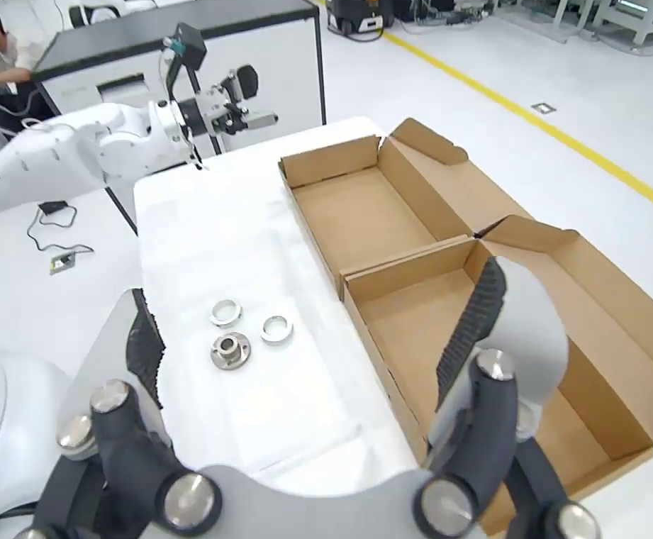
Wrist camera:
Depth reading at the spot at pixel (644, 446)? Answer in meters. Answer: Approximately 0.33 metres.
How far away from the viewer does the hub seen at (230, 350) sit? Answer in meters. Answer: Approximately 0.46 metres.
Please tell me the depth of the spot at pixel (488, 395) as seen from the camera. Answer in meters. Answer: It's roughly 0.07 metres from the lens.
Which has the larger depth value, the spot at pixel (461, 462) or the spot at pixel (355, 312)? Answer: The spot at pixel (355, 312), I'd say.
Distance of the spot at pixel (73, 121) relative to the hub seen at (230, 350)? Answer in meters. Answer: About 0.39 metres.
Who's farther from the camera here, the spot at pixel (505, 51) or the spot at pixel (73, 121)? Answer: The more distant is the spot at pixel (505, 51).
